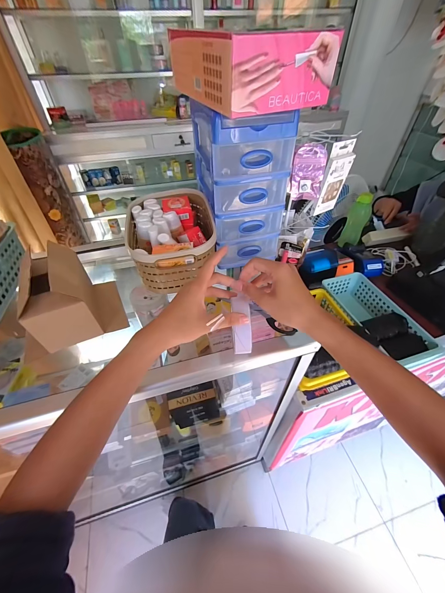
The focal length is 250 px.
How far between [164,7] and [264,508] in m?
2.406

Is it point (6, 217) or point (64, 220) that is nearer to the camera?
point (6, 217)

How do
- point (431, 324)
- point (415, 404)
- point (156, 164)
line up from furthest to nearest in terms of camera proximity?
point (156, 164) > point (431, 324) > point (415, 404)

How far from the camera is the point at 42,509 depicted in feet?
0.727

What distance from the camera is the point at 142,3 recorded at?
120.4 cm

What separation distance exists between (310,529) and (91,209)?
2.160 meters

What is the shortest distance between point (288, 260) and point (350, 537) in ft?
3.811

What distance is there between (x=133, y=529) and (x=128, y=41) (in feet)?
7.613

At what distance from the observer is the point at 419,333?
60.0cm

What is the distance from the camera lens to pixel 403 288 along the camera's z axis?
0.887 meters

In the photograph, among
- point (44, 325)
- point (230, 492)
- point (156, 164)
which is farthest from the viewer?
point (156, 164)

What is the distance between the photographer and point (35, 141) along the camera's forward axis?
1.145 metres

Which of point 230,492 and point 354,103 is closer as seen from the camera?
point 230,492

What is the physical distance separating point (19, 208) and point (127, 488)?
1.196 m

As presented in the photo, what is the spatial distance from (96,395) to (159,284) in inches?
8.83

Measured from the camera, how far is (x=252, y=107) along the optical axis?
0.283 meters

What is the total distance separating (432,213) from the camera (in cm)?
83.2

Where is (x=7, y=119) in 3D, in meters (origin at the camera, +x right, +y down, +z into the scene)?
(-1.002, -0.826, 1.150)

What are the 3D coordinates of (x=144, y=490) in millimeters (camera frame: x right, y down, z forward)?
(-303, 752, 957)

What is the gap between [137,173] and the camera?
161.0 cm

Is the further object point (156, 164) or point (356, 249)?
point (156, 164)

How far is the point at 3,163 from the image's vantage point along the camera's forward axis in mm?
920

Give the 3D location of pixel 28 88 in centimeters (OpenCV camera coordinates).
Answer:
(-99.0, -106.3, 126.2)
